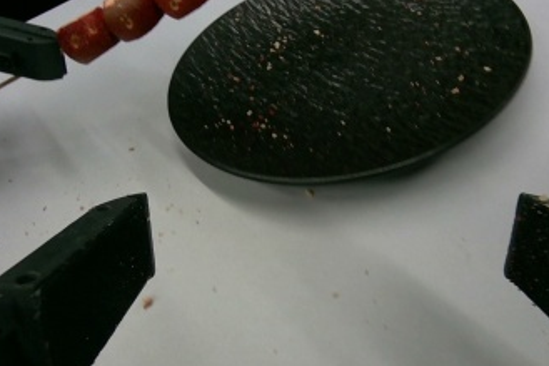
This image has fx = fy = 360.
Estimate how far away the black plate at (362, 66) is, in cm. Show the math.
Real span ≈ 19.9 cm
Opposite edges: (172, 76), (523, 76)
Span in the image = 523 - 172 = 351 px
Depth = focal length · real span / span in the image = 360 · 19.9 / 351 = 20.4 cm
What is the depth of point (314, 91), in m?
0.218
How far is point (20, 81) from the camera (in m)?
0.339
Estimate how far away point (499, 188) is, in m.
0.160
